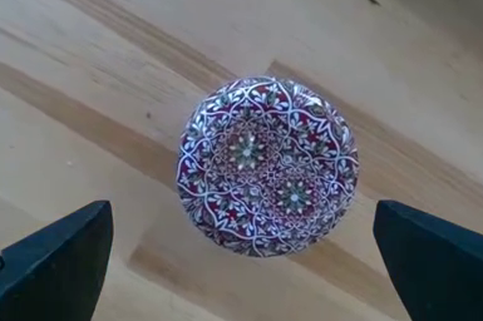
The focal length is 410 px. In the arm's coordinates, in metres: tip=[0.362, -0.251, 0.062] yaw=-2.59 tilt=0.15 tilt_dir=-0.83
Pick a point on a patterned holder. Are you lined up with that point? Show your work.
Patterned holder: at (267, 164)
Going straight down, the gripper lands at: (247, 182)
Error right in the picture ≈ 0.007 m
Error up in the picture ≈ 0.006 m
Picture right, in the arm's axes = (cos(yaw), sin(yaw)) = (cos(-2.59), sin(-2.59)) = (-0.852, -0.524)
Picture up, in the arm's axes = (-sin(yaw), cos(yaw)) = (0.524, -0.852)
Move = error right * picture right + error up * picture up = 0.007 * (-0.852, -0.524) + 0.006 * (0.524, -0.852) = (-0.003, -0.009) m
Goal = tip + move = (0.362, -0.251) + (-0.003, -0.009) = (0.359, -0.260) m
Distance to move = sqrt((-0.003)^2 + (-0.009)^2) = 0.009 m
Lined up (within 0.02 m)? 0.009 < 0.02, so yes
